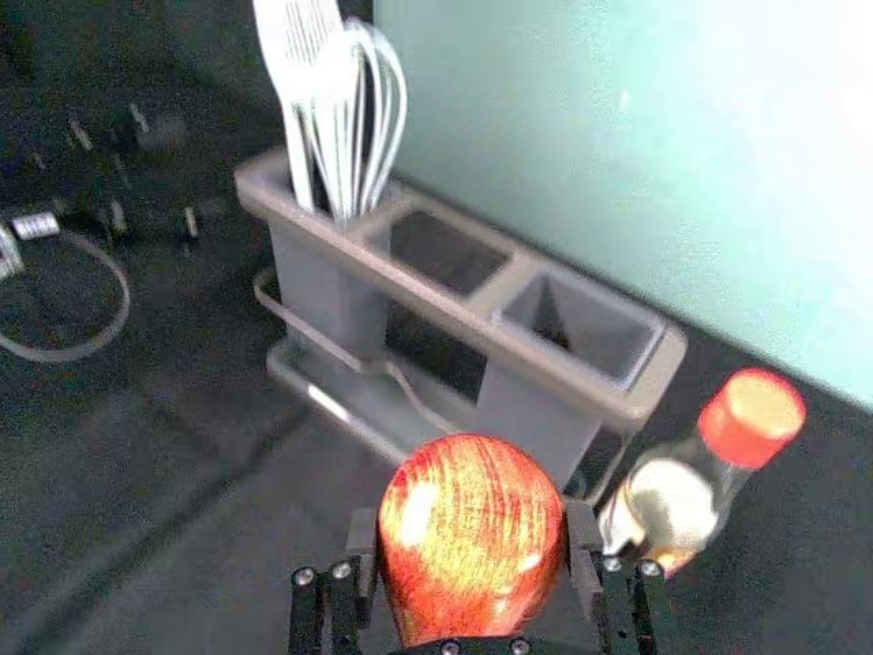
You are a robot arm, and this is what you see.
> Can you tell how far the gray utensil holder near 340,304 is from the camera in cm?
30.8 cm
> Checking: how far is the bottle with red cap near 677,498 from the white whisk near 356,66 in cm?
24.8 cm
